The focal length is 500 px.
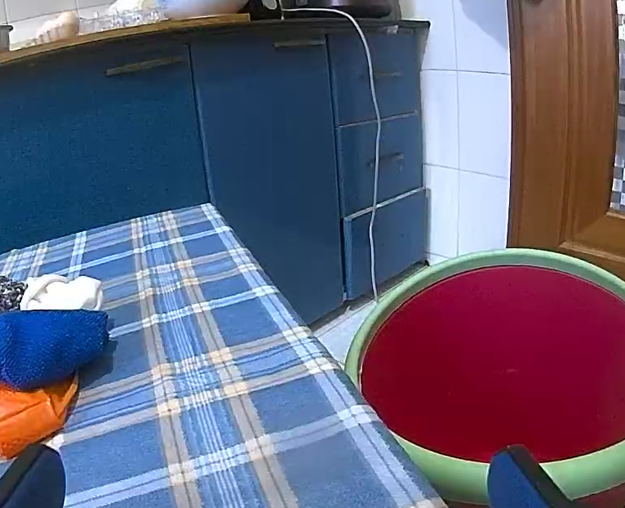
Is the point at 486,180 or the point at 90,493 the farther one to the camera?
the point at 486,180

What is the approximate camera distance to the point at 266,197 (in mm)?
1097

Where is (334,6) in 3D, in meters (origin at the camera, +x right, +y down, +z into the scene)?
(0.064, -0.650, 1.205)

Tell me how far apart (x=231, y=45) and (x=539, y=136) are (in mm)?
784

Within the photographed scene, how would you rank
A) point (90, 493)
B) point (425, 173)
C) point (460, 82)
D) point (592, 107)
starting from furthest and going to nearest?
point (425, 173) → point (460, 82) → point (592, 107) → point (90, 493)

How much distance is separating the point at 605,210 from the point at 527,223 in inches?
9.01

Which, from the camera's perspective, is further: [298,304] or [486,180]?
[486,180]

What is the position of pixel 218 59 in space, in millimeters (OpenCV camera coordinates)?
(-179, -386, 924)

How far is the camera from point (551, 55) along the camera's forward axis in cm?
106.9

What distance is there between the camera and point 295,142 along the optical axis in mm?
1120

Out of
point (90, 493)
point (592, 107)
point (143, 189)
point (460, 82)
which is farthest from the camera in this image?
point (460, 82)

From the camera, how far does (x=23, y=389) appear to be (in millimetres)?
240

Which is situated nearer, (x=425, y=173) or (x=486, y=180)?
(x=486, y=180)

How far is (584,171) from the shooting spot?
1125 mm

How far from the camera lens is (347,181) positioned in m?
1.279

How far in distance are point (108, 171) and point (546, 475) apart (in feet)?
2.805

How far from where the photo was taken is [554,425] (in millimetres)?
440

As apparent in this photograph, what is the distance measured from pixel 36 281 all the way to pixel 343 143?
0.991m

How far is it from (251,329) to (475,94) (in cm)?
124.3

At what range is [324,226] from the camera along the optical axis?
1259 millimetres

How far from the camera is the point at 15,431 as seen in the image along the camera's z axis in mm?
217

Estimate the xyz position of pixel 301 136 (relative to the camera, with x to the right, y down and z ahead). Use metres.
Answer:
(-0.023, -0.269, 1.130)

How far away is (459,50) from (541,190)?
1.498 feet
